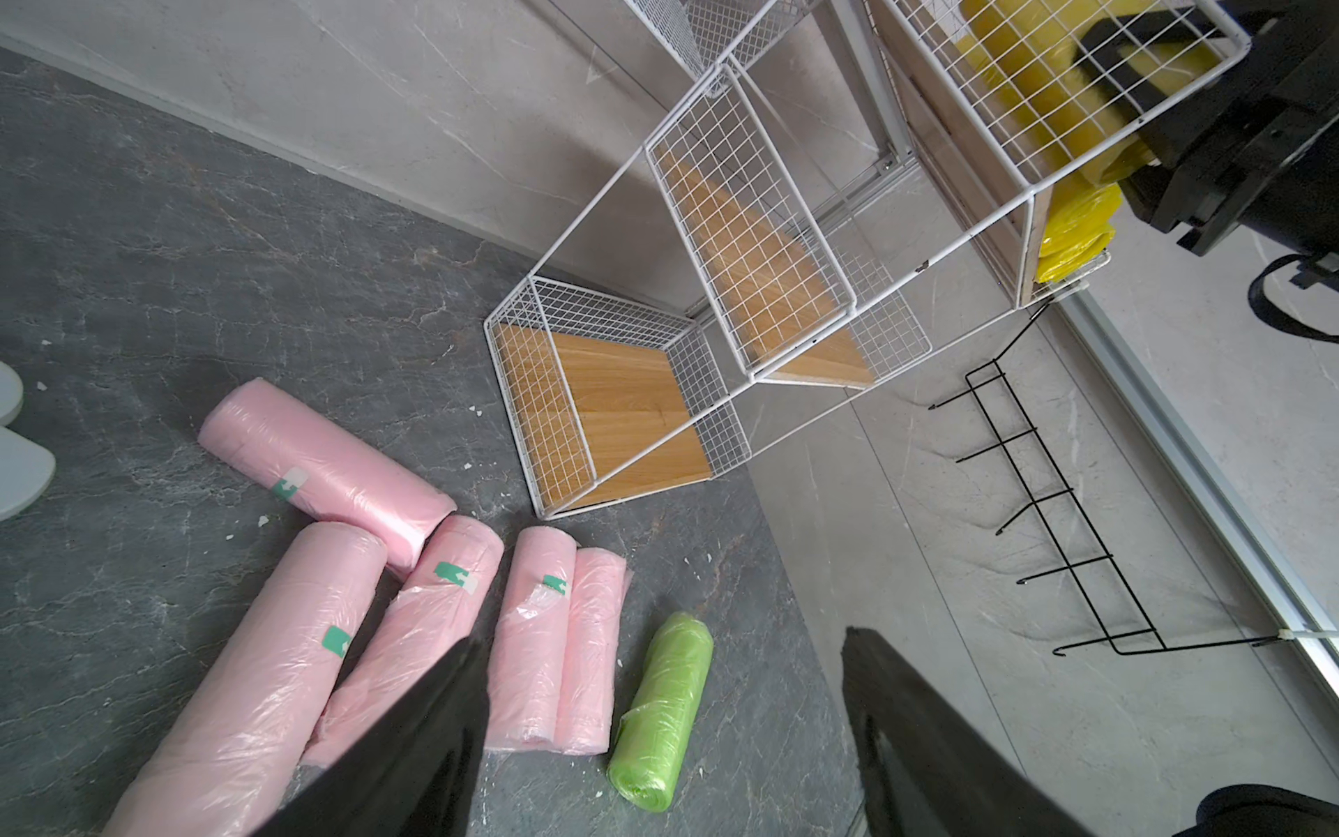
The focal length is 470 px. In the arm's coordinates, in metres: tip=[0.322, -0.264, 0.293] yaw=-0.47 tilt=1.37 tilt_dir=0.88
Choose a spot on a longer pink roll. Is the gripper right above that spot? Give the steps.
Longer pink roll: pixel (211, 782)
Going straight down, the gripper lands at: (263, 814)
Error right in the image ≈ -0.033 m
Error up in the image ≈ 0.003 m
Image right, in the arm's axes = (cos(yaw), sin(yaw)) = (cos(-0.47), sin(-0.47)) = (0.892, -0.453)
Image up, in the arm's axes = (-sin(yaw), cos(yaw)) = (0.453, 0.892)
Move = error right × image right + error up × image up = -0.033 × (0.892, -0.453) + 0.003 × (0.453, 0.892) = (-0.028, 0.018) m
Target = tip + move = (0.322, -0.264) + (-0.028, 0.018) = (0.294, -0.246) m
Distance to move = √((-0.028)² + 0.018²) = 0.033 m
Lined up (within 0.02 m)? 0.033 ≥ 0.02, so no
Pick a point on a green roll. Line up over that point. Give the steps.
Green roll: pixel (657, 722)
Going straight down, the gripper lands at: (263, 814)
Error right in the image ≈ 0.223 m
Error up in the image ≈ 0.066 m
Image right, in the arm's axes = (cos(yaw), sin(yaw)) = (cos(-0.47), sin(-0.47)) = (0.892, -0.453)
Image up, in the arm's axes = (-sin(yaw), cos(yaw)) = (0.453, 0.892)
Move = error right × image right + error up × image up = 0.223 × (0.892, -0.453) + 0.066 × (0.453, 0.892) = (0.229, -0.042) m
Target = tip + move = (0.322, -0.264) + (0.229, -0.042) = (0.551, -0.306) m
Distance to move = √(0.229² + (-0.042)²) = 0.233 m
Lined up to begin with (within 0.02 m)? 0.233 ≥ 0.02, so no
